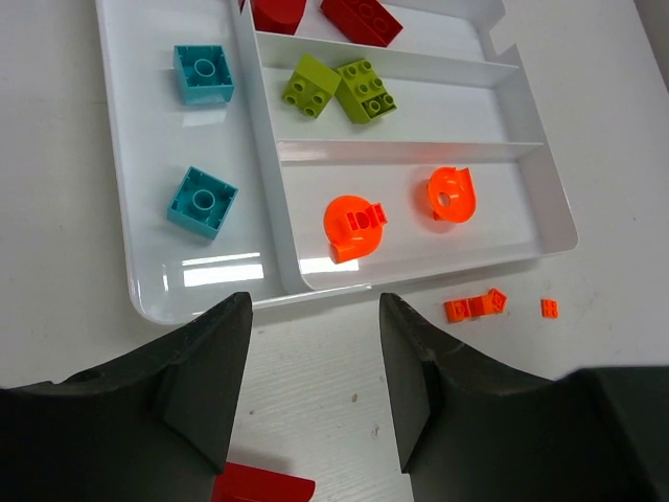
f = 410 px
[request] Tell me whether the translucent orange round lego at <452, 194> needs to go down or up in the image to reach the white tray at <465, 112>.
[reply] up
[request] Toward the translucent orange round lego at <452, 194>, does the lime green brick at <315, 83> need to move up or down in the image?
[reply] down
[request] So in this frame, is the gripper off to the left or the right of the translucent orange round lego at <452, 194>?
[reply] left
